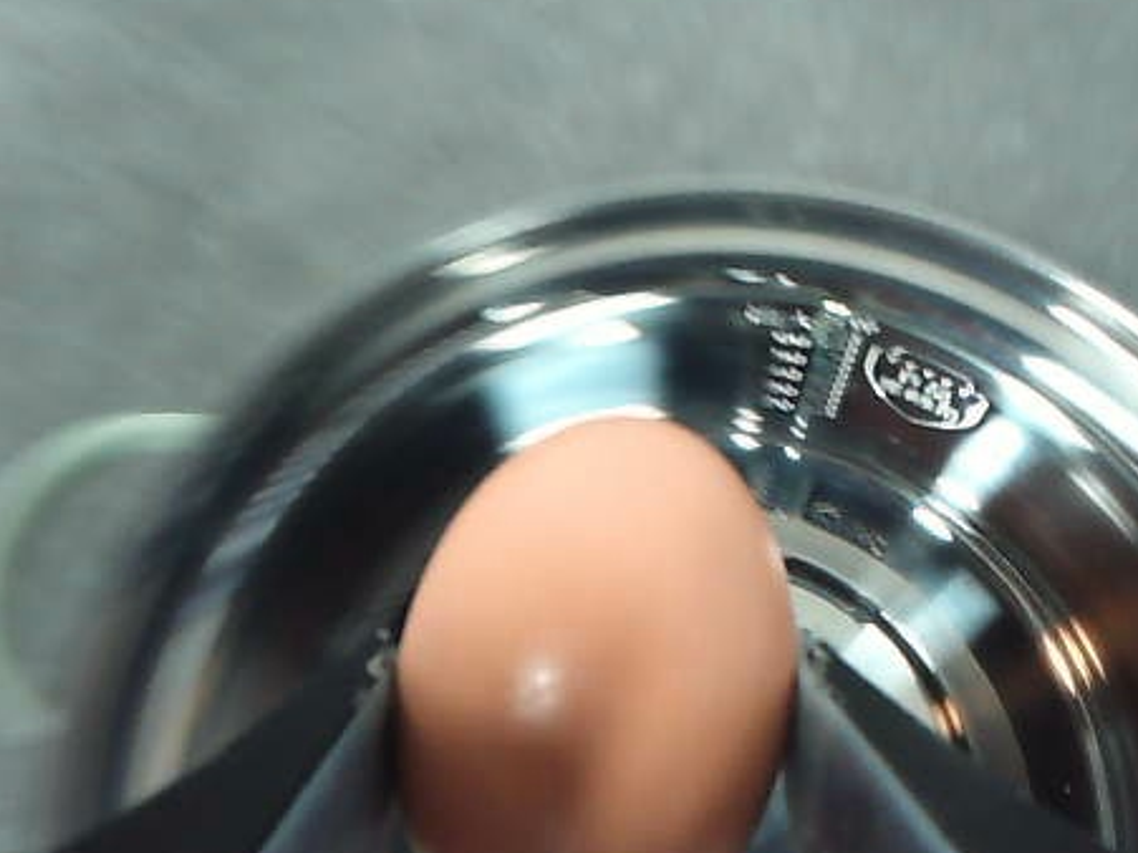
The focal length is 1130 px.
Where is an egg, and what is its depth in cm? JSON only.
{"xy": [599, 662], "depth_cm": 10.3}
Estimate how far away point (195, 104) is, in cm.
42.3
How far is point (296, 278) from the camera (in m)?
0.391
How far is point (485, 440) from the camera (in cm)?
25.3
